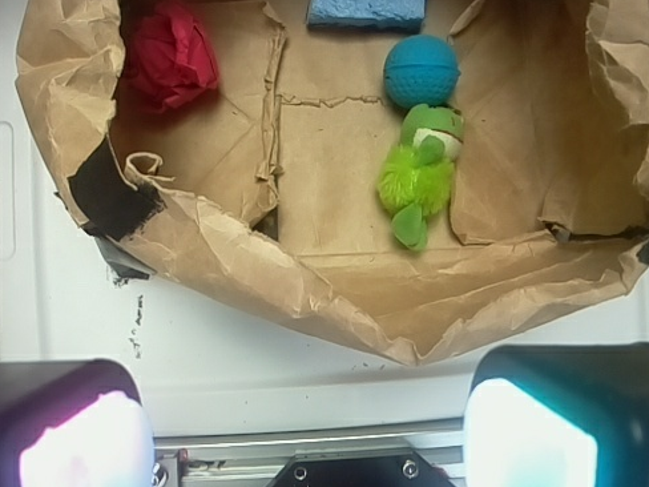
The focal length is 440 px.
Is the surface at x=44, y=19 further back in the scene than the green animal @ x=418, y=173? no
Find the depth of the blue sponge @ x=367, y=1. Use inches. 9.4
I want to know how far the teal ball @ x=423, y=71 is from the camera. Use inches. 8.9
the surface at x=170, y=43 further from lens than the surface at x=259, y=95 no
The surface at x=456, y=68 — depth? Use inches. 9.2
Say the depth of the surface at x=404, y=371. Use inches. 10.0
